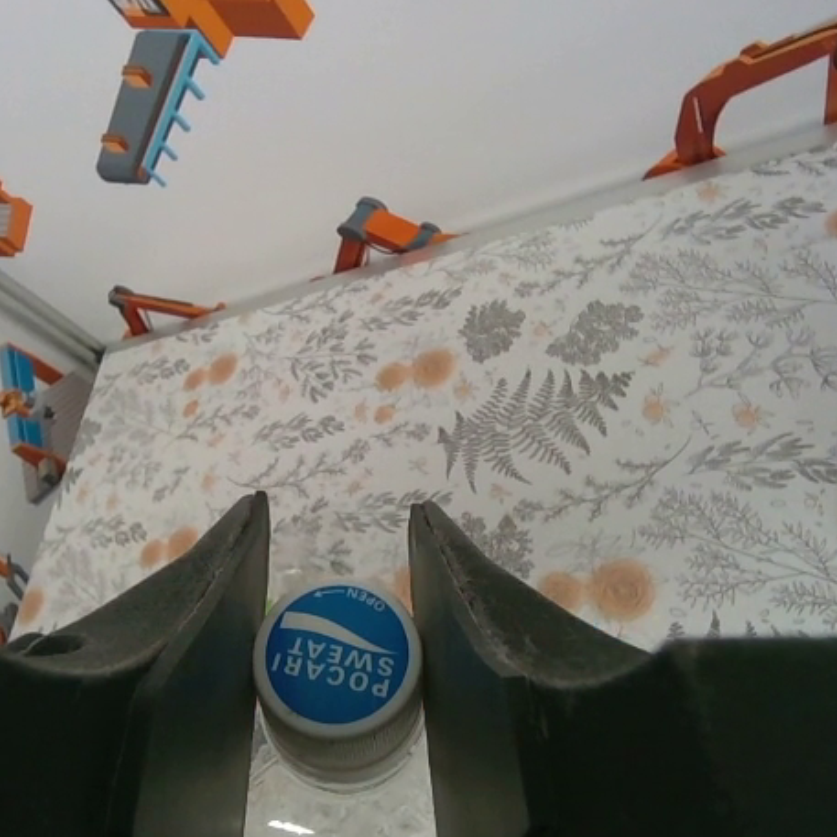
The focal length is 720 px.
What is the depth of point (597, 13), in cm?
51.3
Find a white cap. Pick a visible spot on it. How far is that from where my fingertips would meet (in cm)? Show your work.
Where the fingertips would meet: pixel (339, 515), depth ≈ 14.9 cm
White cap: pixel (337, 649), depth ≈ 12.2 cm
Forward = object depth - fingertip depth = 12.2 - 14.9 = -2.7 cm
Right of the fingertips ≈ 0.0 cm
Down from the fingertips ≈ 1.9 cm
Straight-line distance = sqrt(forward^2 + right^2 + down^2) = sqrt((-2.7)^2 + 0.0^2 + 1.9^2) = 3.3 cm
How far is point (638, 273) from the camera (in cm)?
56.3
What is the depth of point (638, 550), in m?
0.464
